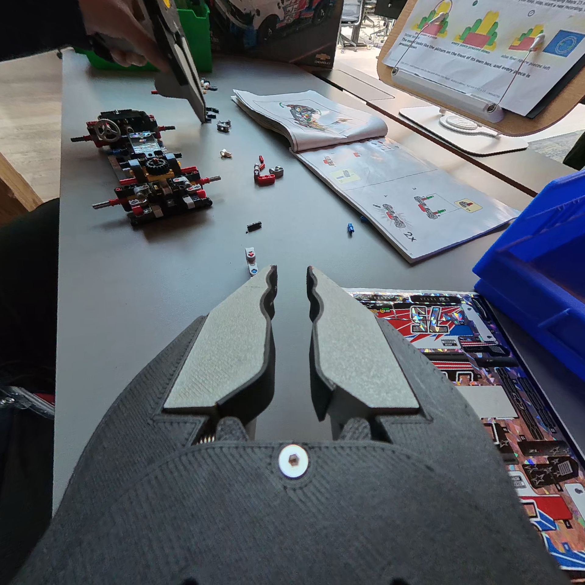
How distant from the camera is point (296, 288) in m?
0.223

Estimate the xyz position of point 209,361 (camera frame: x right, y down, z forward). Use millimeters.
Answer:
(-26, 21, 76)

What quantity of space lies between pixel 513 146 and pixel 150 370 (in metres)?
0.671

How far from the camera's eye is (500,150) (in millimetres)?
445

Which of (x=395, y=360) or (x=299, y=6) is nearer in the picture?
(x=395, y=360)

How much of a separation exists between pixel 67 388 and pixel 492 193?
0.520 m

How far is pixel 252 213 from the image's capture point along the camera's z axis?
0.938ft

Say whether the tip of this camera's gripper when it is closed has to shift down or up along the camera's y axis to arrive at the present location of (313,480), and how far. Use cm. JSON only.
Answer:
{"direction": "down", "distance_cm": 5.0}

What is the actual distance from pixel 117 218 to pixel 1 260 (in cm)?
17.9

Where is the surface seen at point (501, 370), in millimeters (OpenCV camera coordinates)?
(161, 60, 190)

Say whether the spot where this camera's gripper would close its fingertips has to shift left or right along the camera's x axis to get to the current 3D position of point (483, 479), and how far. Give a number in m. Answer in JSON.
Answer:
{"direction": "right", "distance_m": 0.040}

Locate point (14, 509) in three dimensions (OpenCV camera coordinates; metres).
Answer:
(-0.210, 0.164, 0.186)

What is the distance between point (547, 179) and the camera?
398 mm

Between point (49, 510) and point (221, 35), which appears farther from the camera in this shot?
point (221, 35)

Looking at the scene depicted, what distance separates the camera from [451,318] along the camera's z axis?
0.216 meters

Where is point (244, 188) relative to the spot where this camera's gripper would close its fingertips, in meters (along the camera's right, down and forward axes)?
(-0.061, -0.120, 0.164)

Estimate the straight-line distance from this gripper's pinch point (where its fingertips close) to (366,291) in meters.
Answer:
0.103

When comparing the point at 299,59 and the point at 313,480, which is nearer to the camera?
the point at 313,480

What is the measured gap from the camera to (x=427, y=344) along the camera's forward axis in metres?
0.198

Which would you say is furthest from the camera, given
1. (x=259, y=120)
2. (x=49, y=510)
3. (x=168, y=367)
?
(x=259, y=120)

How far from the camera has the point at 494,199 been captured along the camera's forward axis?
33.2 cm

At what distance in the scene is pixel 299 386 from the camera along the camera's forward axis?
0.562ft

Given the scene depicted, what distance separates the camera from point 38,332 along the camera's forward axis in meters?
0.302

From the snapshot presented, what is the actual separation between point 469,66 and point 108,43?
51.8cm

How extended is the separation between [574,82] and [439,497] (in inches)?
20.69

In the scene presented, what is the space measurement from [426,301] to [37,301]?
0.447m

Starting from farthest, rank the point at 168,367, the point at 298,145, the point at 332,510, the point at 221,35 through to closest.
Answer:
the point at 221,35, the point at 298,145, the point at 168,367, the point at 332,510
